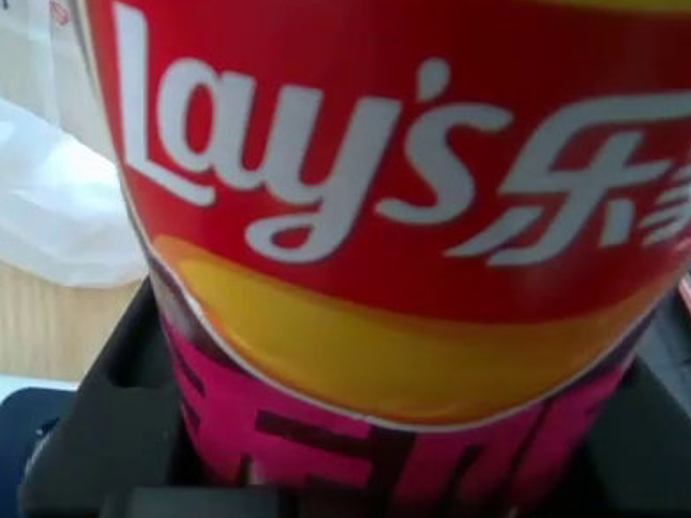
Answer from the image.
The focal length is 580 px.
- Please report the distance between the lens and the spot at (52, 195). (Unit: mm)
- Roughly 221 mm.
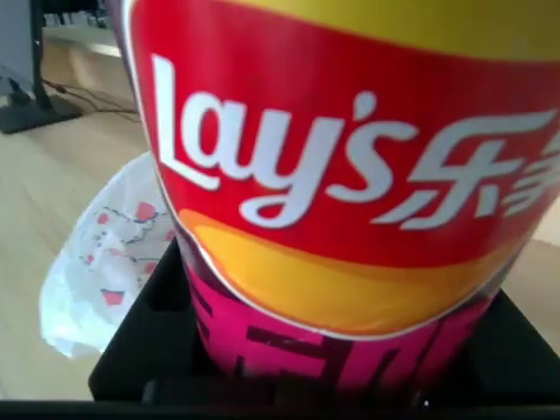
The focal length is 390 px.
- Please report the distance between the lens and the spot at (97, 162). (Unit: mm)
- Roughly 662 mm.
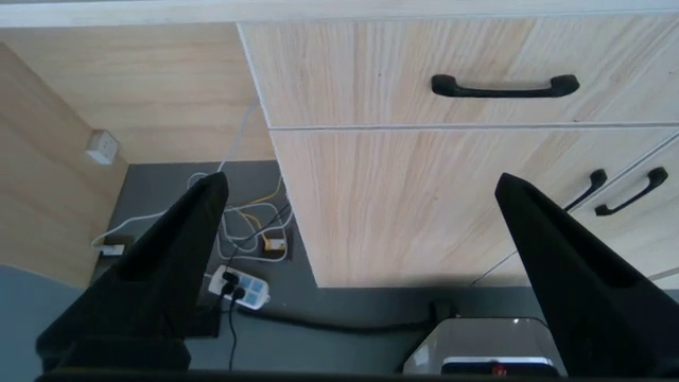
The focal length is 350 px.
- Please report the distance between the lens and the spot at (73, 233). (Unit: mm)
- Roughly 960 mm.
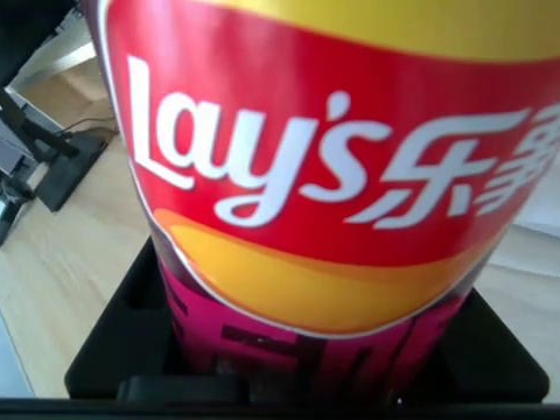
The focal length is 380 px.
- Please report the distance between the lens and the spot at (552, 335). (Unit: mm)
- Roughly 199 mm.
